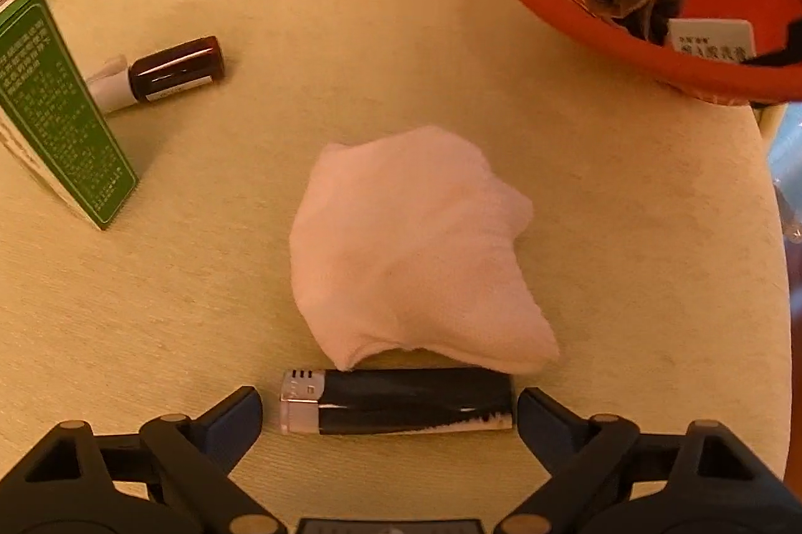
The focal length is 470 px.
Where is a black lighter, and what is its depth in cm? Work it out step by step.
Pixel: (396, 401)
Edge pixels: (396, 369), (397, 433)
Size in the image = sqrt((397 - 396)^2 + (433 - 369)^2) = 64 px
True size ≈ 2.0 cm
Distance = focal length * true size / size in the image = 470 * 2.0 / 64 = 14.7 cm
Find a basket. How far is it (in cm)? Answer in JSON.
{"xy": [620, 48], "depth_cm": 13.4}
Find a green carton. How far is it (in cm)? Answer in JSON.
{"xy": [34, 97], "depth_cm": 10.5}
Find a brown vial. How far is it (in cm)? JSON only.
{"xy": [172, 70], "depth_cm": 19.0}
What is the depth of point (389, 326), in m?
0.148
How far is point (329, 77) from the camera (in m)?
0.209
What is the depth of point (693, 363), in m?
0.170
